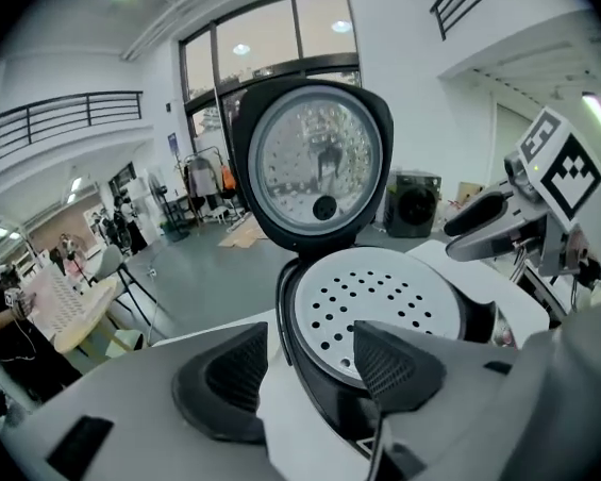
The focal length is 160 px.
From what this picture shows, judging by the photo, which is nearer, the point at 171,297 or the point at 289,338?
the point at 289,338

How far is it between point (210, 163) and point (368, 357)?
3.716 metres

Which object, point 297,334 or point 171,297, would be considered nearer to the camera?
point 297,334

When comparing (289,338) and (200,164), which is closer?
(289,338)

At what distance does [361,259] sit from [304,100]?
256 millimetres

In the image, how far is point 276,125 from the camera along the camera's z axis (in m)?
0.181

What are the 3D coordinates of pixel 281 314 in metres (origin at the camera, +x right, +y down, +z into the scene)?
(-0.027, 0.100, 0.206)

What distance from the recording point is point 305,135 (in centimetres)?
20.3

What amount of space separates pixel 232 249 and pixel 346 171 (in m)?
2.276

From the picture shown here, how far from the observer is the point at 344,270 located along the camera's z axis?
261mm

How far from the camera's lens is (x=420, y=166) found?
2024 mm

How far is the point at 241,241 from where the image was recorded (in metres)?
2.420

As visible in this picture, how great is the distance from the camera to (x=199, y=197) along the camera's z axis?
2.990m

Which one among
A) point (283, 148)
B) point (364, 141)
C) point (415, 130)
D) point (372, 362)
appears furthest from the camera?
point (415, 130)

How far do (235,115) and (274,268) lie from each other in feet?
5.605

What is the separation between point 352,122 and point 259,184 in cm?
17.2

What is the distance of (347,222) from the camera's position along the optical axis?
0.300 m

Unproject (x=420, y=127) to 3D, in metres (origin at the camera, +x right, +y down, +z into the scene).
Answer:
(1.768, -1.727, 1.750)

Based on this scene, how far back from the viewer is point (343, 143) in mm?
225

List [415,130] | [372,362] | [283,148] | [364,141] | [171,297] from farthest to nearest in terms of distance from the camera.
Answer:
[415,130] → [171,297] → [364,141] → [283,148] → [372,362]

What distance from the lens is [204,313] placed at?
1.313 m

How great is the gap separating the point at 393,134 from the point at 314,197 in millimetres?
178

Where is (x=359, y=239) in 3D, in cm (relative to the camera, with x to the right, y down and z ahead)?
(78.5, -0.9, 207.0)
